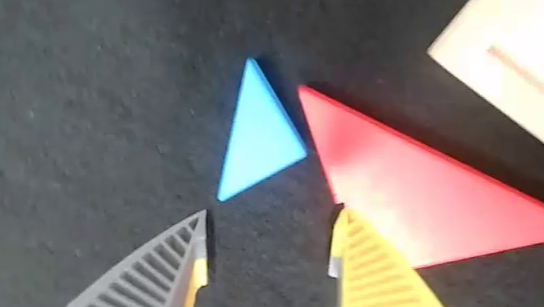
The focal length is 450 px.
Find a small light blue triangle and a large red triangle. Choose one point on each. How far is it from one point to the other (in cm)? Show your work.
Small light blue triangle: at (261, 131), depth: about 14.8 cm
Large red triangle: at (416, 192), depth: about 14.2 cm
Gap across the image: about 5.2 cm
Depth gap = 14.8 - 14.2 = 0.6 cm
Straight-line distance = sqrt(gap across the image^2 + depth gap^2) = sqrt(5.2^2 + 0.6^2) = 5.2 cm
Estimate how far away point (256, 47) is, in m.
0.146
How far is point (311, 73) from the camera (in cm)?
14.5
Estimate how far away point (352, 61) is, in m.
0.141
